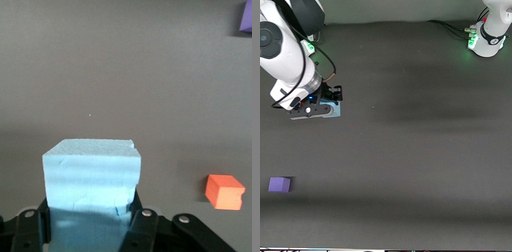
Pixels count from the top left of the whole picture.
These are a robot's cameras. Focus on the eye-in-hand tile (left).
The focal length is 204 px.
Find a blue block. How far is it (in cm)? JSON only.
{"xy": [91, 184], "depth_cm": 11.4}
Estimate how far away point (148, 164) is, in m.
0.530
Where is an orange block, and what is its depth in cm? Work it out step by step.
Pixel: (224, 191)
Edges: (224, 209), (225, 175)
Size in the image = sqrt((225 - 224)^2 + (209 - 175)^2) = 34 px
Real size: about 8.5 cm
Distance from the camera = focal length * real size / size in the image = 204 * 8.5 / 34 = 51.0 cm
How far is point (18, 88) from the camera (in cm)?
49.4
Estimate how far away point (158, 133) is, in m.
0.508
